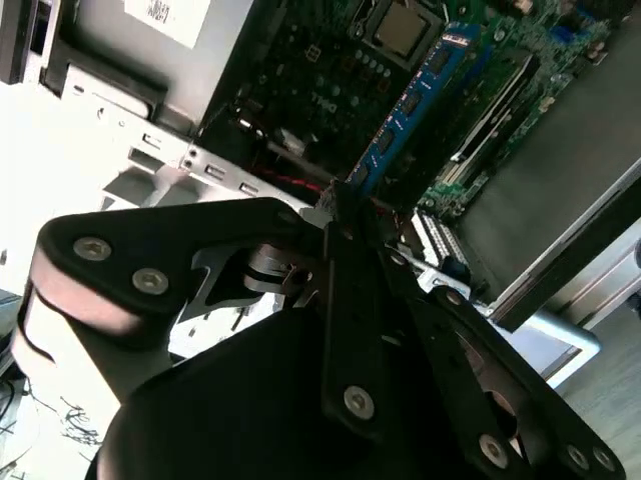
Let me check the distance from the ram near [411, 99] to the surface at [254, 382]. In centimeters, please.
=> 12.7 centimetres
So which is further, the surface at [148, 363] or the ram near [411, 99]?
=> The ram near [411, 99]
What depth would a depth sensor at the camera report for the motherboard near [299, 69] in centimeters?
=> 34.5 centimetres
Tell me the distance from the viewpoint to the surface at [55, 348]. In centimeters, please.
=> 7.6 centimetres
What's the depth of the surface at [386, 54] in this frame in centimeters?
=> 33.7 centimetres
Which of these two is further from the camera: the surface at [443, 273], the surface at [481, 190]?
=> The surface at [481, 190]
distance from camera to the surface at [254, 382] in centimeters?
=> 6.9 centimetres
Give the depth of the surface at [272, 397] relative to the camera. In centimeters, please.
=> 6.8 centimetres
